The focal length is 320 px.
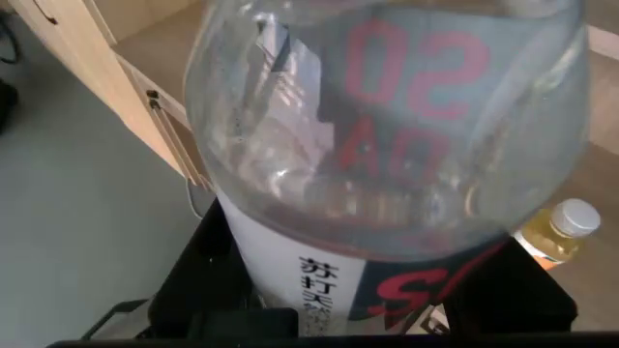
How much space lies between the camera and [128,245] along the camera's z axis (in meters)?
1.184

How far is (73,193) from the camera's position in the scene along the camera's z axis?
4.302 ft

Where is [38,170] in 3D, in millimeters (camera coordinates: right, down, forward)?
(-1197, -10, 1381)

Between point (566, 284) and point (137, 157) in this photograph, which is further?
point (137, 157)

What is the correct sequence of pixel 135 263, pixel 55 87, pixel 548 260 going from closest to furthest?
pixel 548 260, pixel 135 263, pixel 55 87

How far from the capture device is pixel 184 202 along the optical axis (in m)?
1.272

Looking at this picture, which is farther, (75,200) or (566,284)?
(75,200)

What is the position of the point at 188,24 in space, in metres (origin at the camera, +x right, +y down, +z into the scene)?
(-0.324, -0.399, 0.842)

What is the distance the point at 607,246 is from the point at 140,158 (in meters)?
1.531

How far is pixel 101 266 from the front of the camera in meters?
1.145

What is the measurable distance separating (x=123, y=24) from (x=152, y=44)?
0.270 ft

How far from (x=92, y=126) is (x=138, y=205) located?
1.812 feet

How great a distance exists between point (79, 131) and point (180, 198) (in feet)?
2.215

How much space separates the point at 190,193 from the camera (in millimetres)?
1293

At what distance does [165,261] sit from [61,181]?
0.648 meters

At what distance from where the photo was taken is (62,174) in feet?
4.473

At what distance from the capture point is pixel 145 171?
4.453 ft

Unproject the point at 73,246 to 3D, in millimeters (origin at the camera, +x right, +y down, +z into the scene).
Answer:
(-896, 282, 1187)

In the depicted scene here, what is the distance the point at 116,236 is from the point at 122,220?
64mm

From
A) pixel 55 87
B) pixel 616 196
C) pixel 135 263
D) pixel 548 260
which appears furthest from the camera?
pixel 55 87

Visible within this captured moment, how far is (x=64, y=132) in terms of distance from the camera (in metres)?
1.489

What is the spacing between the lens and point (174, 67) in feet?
2.455

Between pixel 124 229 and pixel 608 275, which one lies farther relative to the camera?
pixel 124 229
